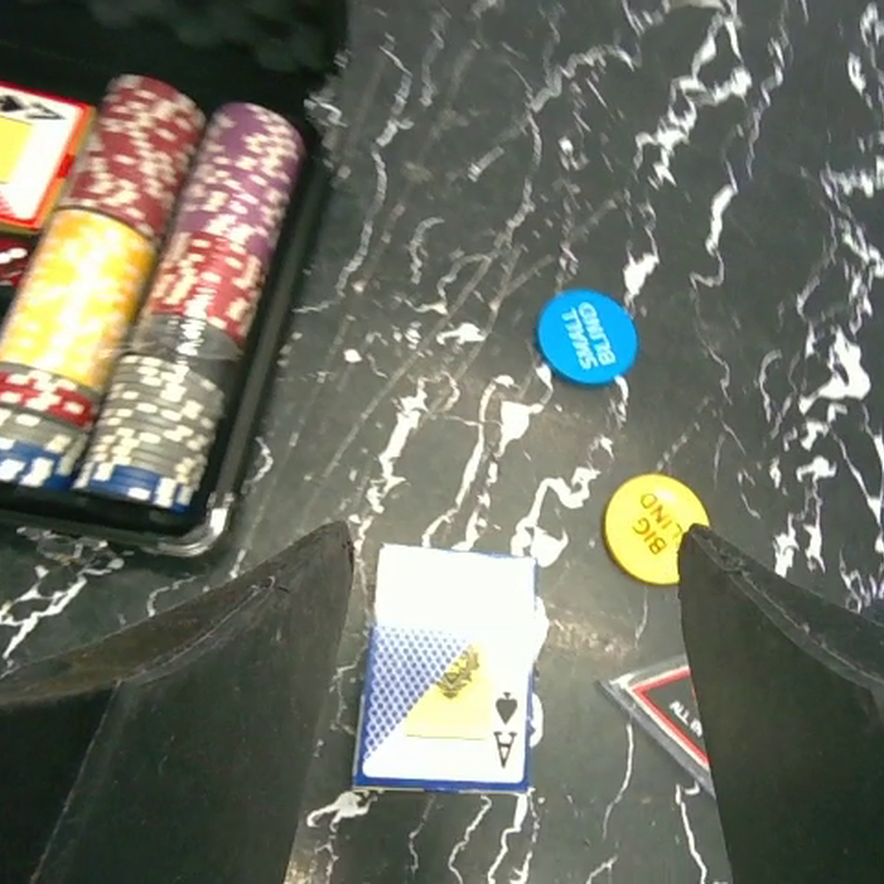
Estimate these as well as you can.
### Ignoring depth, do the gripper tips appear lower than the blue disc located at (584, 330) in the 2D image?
Yes.

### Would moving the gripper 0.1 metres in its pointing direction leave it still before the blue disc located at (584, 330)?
Yes.

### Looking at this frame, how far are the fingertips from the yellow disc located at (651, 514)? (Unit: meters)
~0.194 metres.

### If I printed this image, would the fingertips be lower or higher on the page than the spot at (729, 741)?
Higher.

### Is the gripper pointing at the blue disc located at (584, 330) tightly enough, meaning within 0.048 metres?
No.

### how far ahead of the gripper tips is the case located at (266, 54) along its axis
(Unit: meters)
~0.253 metres.

